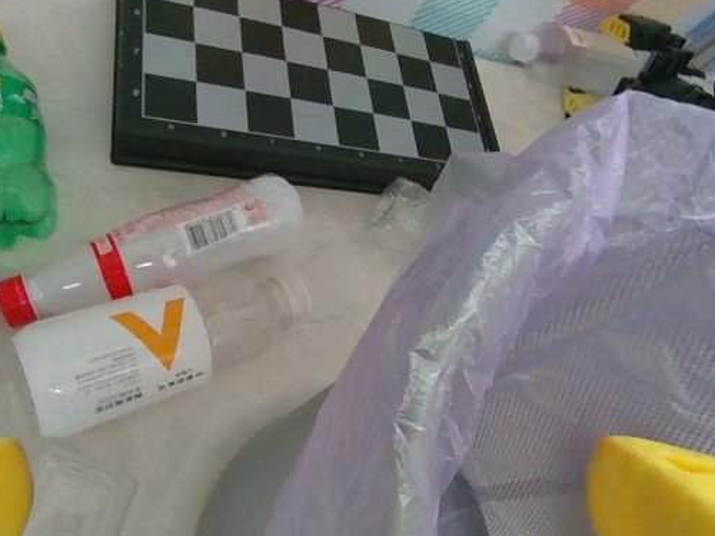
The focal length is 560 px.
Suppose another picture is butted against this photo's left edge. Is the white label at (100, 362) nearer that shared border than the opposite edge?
yes
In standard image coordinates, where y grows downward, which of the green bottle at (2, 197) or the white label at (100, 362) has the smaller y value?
the green bottle
